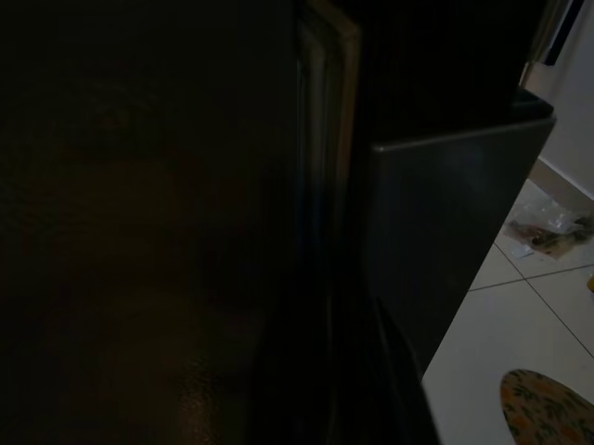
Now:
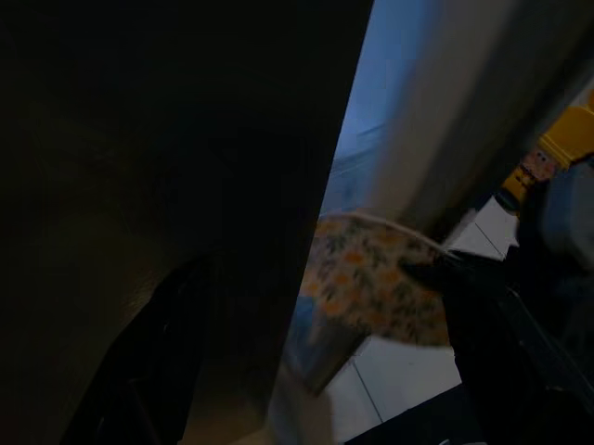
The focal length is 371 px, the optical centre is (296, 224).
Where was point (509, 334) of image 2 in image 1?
on the gripper
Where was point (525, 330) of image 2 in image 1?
on the gripper
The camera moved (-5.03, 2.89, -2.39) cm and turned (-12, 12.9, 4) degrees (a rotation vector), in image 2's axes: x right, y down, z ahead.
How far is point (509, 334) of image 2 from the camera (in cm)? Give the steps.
In image 1: it moves with the camera, so can't triangulate
Depth ≈ 7.1 cm
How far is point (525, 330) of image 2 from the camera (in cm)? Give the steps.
In image 1: it moves with the camera, so can't triangulate
Depth ≈ 7.0 cm
